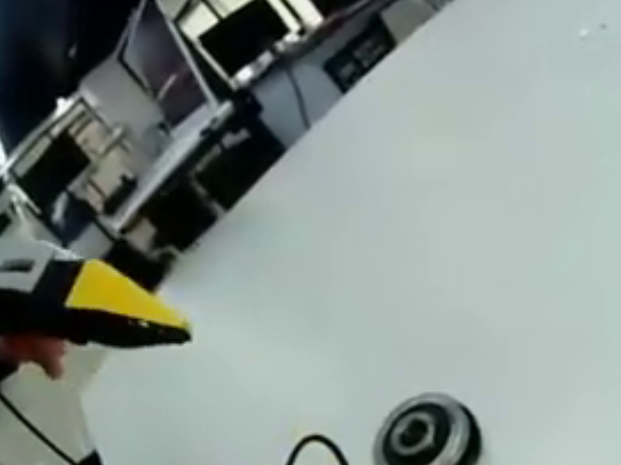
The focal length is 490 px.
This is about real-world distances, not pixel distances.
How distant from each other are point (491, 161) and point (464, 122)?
9.5 cm

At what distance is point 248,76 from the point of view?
8.751 ft

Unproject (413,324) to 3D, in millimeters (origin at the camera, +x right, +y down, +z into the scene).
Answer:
(56, 50, 256)

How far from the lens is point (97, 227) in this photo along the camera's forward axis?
354.9cm

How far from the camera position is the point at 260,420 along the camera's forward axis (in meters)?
0.279

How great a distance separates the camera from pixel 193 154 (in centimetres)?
74.9

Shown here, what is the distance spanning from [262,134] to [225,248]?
1.165 feet

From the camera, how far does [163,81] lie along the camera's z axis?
2.775 ft

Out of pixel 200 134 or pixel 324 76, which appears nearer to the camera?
pixel 200 134

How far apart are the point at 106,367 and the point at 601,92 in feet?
2.006

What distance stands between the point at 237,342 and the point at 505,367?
0.236 metres

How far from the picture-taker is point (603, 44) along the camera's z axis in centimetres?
36.0

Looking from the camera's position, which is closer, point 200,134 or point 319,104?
point 200,134

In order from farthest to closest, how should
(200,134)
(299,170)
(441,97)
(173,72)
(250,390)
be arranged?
(173,72), (200,134), (299,170), (441,97), (250,390)

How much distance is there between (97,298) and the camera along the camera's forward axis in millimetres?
152

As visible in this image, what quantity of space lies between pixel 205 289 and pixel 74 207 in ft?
11.278

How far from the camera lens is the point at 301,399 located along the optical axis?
0.270 meters

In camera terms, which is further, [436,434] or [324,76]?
[324,76]

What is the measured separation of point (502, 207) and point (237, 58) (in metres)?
2.584

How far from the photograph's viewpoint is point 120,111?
4942 mm

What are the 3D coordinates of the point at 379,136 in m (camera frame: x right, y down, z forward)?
(0.076, -0.109, 0.533)

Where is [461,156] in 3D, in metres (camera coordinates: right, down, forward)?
(0.119, -0.062, 0.370)

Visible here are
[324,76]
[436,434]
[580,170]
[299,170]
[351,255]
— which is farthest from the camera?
[324,76]
